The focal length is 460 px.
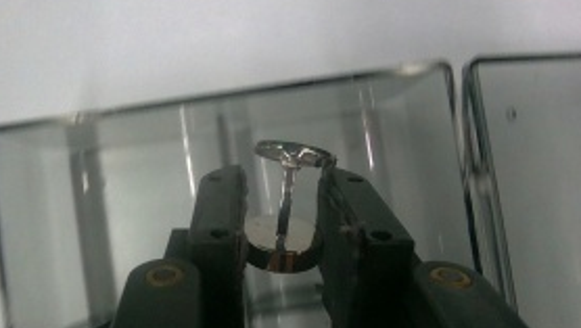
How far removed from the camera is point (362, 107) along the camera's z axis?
0.164 m

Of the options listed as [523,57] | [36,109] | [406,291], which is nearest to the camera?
[406,291]

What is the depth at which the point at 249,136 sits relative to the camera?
15.9cm

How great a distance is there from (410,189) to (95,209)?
0.110 metres

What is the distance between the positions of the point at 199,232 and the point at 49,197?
9.9 centimetres

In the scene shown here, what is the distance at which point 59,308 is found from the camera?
14.8cm

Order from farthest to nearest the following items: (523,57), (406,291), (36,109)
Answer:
(523,57)
(36,109)
(406,291)

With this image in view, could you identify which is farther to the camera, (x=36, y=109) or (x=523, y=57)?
(x=523, y=57)

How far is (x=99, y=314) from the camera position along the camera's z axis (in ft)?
0.488

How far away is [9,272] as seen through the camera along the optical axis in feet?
0.482

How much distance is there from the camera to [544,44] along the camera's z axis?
175mm

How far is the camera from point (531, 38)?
17.4cm

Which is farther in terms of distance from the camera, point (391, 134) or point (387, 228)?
point (391, 134)

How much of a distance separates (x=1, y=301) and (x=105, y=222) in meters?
0.047

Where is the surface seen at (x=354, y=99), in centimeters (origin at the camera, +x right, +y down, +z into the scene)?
(2.2, -2.2, 16.4)

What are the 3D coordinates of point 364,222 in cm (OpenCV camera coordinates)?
(1.3, 1.0, 8.2)

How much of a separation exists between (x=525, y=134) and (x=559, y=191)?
2.3cm

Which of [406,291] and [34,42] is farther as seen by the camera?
[34,42]

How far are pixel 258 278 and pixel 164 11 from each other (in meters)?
0.101

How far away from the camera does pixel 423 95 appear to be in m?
0.168

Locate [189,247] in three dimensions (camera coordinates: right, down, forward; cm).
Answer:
(-1.7, 1.4, 7.6)

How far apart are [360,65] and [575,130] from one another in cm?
7.9

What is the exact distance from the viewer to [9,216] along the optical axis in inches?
5.90
